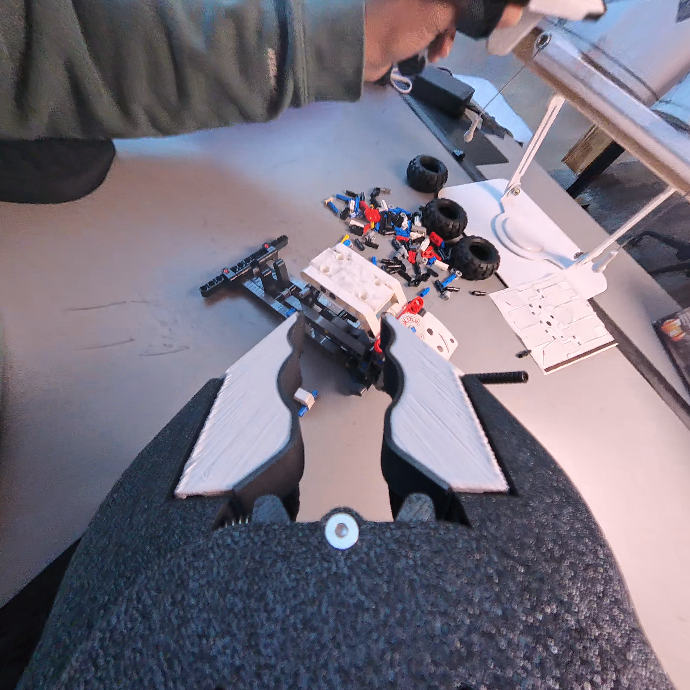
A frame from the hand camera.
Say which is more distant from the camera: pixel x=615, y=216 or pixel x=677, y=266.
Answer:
Looks like pixel x=615, y=216.
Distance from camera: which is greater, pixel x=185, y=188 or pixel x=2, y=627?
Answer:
That's pixel x=185, y=188.
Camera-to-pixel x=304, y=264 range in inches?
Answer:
Maybe 11.8 in.
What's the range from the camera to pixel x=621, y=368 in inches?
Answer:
The depth is 13.0 in.
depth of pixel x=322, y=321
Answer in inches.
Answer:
It's about 8.7 in away.
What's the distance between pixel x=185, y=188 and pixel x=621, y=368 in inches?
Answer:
I get 20.6 in.
